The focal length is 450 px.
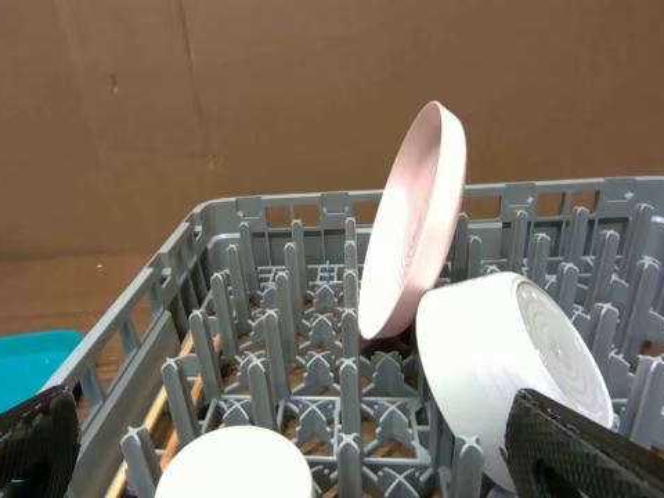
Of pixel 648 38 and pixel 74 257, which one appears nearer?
pixel 648 38

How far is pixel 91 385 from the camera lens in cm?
26.0

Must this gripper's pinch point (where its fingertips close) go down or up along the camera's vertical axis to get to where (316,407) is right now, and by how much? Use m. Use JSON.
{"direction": "down", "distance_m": 0.075}

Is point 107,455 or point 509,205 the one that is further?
point 509,205

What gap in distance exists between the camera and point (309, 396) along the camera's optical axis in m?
0.340

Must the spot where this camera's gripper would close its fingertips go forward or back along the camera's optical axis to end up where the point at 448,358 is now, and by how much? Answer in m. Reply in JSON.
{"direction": "forward", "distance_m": 0.124}

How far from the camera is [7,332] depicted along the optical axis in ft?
1.492

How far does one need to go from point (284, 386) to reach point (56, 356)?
0.797ft

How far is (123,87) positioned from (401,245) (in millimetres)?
397

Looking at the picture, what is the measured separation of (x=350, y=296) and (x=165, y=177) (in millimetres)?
326

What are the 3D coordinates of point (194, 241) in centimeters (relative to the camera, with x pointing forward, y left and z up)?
(44.2, 13.9, 0.8)

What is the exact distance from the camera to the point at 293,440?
29.9cm

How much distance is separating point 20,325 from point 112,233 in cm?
18.8

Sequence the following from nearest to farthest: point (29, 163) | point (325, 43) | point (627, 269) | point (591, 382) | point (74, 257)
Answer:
point (591, 382)
point (627, 269)
point (325, 43)
point (29, 163)
point (74, 257)

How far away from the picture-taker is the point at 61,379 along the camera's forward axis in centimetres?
23.2

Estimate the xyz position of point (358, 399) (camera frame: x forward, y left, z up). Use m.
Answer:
(0.250, -0.014, -0.083)

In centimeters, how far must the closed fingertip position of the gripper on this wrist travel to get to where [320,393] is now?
26.3

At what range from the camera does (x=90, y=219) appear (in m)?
0.605

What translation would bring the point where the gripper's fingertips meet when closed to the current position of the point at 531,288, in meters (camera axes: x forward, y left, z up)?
(0.162, -0.118, 0.013)

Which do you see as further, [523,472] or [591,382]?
[591,382]

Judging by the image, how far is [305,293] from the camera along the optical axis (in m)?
0.463

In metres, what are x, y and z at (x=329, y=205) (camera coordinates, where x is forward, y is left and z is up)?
(0.485, 0.003, 0.047)

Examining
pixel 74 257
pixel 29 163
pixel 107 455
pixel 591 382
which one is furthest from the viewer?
pixel 74 257

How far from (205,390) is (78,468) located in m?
0.100

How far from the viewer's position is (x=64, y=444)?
0.279 ft

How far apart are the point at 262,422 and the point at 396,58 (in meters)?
0.437

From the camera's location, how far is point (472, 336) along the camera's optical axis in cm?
22.1
